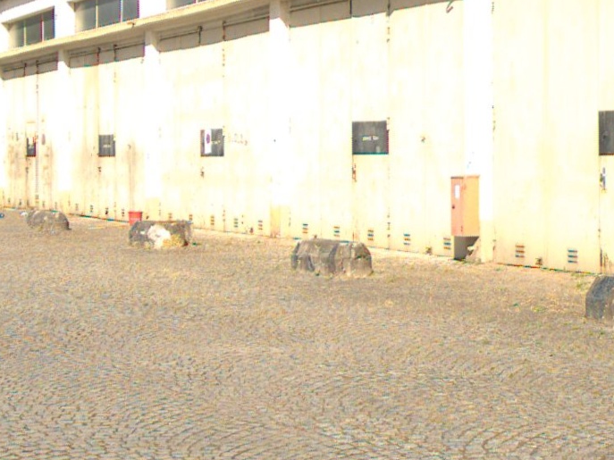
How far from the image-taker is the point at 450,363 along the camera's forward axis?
10749 millimetres

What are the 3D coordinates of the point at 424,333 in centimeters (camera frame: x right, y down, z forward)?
(99, 83, 1219)

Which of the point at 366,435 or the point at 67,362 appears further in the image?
the point at 67,362

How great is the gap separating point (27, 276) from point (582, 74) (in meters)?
7.44

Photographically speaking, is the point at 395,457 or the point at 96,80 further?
the point at 96,80

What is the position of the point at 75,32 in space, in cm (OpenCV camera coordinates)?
(-543, -443, 3398)

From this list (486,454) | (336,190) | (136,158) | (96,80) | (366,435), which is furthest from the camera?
(96,80)

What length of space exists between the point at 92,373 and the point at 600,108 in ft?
25.9

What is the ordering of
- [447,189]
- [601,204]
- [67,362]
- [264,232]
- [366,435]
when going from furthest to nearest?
[264,232], [447,189], [601,204], [67,362], [366,435]

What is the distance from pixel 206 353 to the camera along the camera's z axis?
11.4 m

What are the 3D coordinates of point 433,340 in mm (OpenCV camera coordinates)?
(1034, 857, 11793)

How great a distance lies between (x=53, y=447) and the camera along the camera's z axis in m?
8.06

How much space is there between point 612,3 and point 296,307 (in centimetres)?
507

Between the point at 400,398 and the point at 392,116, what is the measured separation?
11494 mm

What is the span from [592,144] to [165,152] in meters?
13.8

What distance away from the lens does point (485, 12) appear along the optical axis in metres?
18.2

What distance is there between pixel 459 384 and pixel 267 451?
2.51 metres

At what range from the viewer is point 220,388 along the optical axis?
32.3 feet

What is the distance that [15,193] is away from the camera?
38725 mm

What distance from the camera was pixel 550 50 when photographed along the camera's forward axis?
1706 centimetres

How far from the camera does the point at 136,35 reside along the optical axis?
97.6ft

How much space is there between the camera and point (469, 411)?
8.83 m
